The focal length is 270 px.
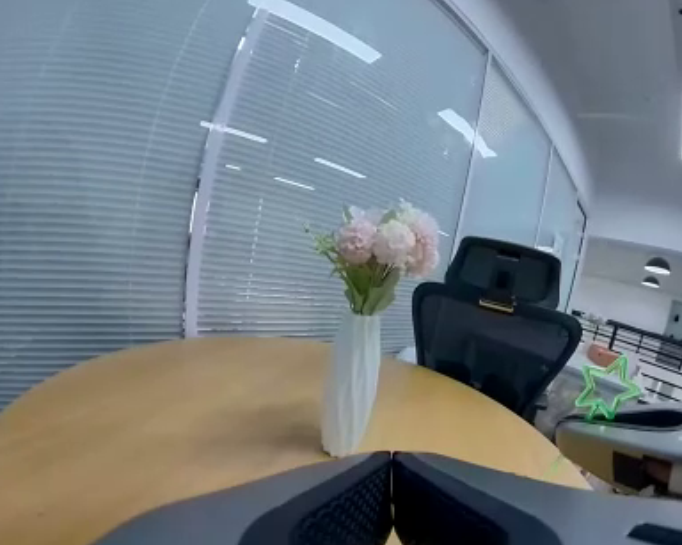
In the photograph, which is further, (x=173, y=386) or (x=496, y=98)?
(x=496, y=98)

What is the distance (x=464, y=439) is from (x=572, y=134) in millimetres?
3305

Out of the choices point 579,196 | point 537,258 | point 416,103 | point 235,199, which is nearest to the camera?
point 537,258

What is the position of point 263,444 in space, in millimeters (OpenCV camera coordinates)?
(-123, 244, 345)

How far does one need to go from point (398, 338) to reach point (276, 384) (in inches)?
30.07

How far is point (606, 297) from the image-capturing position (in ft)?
11.158

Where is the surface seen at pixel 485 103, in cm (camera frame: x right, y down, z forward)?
(75.6, -98.9, 128.6)

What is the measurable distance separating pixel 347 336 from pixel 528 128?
2.156m

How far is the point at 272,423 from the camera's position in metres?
0.402

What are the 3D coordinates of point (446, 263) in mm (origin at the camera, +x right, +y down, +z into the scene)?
(526, -56, 1288)

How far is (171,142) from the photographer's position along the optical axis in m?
0.672

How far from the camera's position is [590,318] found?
129.5cm

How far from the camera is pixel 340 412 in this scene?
319mm

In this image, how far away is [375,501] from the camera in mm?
77

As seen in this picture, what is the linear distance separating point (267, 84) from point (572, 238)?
11.842 ft

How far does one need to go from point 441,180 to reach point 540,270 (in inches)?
28.47

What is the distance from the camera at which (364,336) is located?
1.056 ft

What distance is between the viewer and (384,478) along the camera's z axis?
8.4cm

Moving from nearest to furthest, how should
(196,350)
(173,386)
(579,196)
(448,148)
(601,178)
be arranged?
(173,386) → (196,350) → (448,148) → (579,196) → (601,178)

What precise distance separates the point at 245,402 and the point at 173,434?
14.5cm

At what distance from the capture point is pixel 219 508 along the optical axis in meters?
0.058

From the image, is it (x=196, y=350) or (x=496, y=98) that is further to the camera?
(x=496, y=98)

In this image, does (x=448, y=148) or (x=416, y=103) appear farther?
(x=448, y=148)
